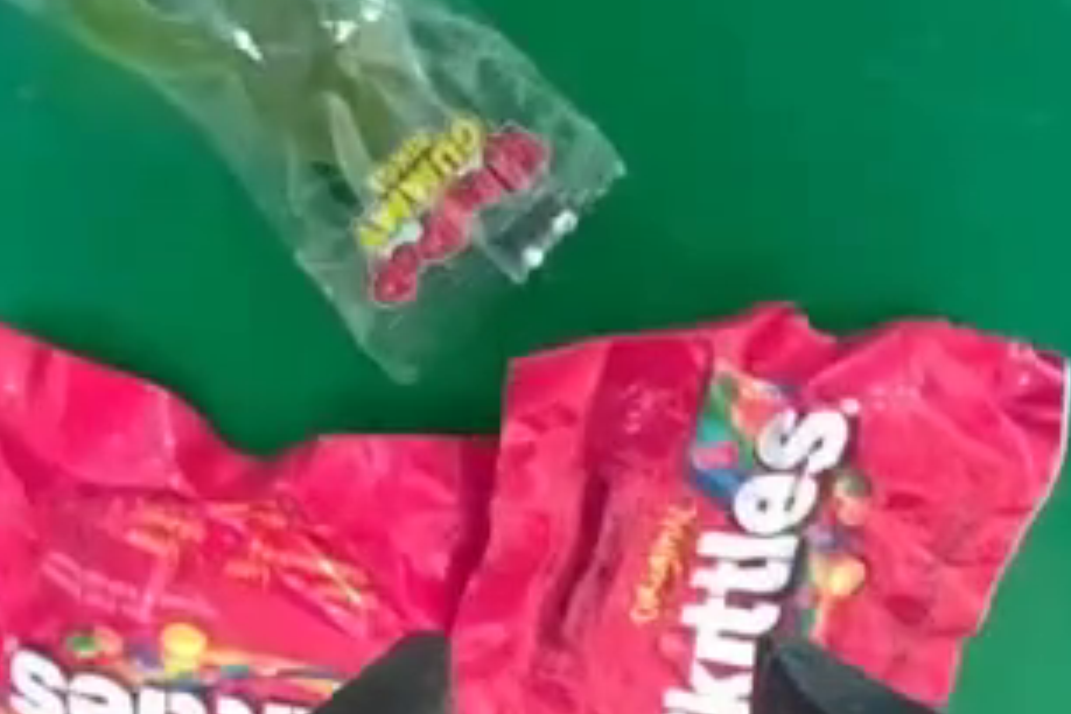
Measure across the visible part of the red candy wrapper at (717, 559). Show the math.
Actual size ≈ 6.7 cm
Edge pixels: (491, 542), (997, 582)
Apparent size = sqrt((997 - 491)^2 + (582 - 542)^2) = 508 px
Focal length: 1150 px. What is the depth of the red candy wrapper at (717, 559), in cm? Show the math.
Depth = focal length * actual size / apparent size = 1150 * 6.7 / 508 = 15.2 cm
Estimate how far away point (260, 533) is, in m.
0.15
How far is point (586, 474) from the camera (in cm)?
14.4
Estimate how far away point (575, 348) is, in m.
0.14
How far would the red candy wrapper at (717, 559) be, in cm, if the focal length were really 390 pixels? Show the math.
Depth = focal length * actual size / apparent size = 390 * 6.7 / 508 = 5.1 cm
